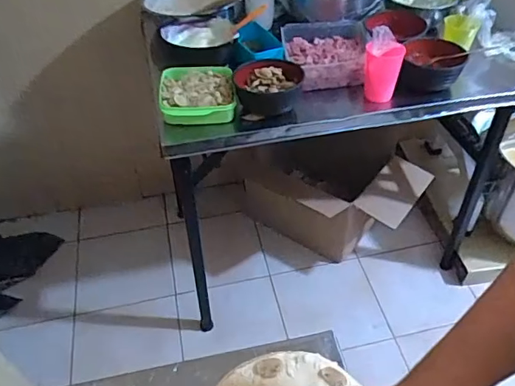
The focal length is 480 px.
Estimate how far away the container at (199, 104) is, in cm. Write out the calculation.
Opposite edges: (158, 97), (236, 97)
True size ≈ 15.7 cm
Size in the image = 236 - 158 = 78 px
Depth = focal length × true size / size in the image = 480 × 15.7 / 78 = 96.6 cm
